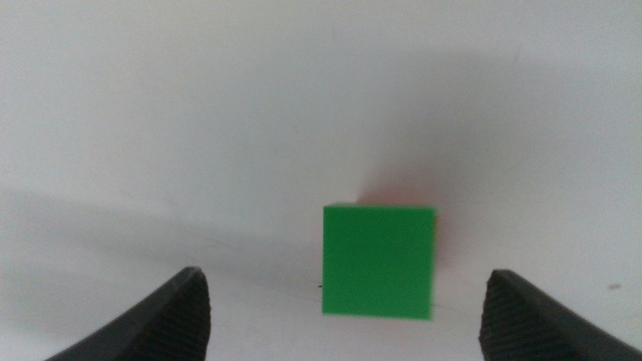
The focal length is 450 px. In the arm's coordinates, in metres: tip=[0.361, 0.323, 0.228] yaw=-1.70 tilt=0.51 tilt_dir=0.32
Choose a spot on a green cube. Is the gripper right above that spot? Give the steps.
Green cube: at (378, 260)
Spot straight below the gripper: (384, 267)
Gap right in the picture: about -0.003 m
Gap up in the picture: about 0.003 m
Picture right, in the arm's axes = (cos(yaw), sin(yaw)) = (cos(-1.70), sin(-1.70)) = (-0.129, -0.992)
Picture up, in the arm's axes = (-sin(yaw), cos(yaw)) = (0.992, -0.129)
Move = gap right * picture right + gap up * picture up = -0.003 * (-0.129, -0.992) + 0.003 * (0.992, -0.129) = (0.003, 0.003) m
Goal = tip + move = (0.361, 0.323) + (0.003, 0.003) = (0.364, 0.326) m
Length of the move = sqrt(0.003^2 + 0.003^2) = 0.004 m
Lined up (within 0.02 m)? 0.004 < 0.02, so yes
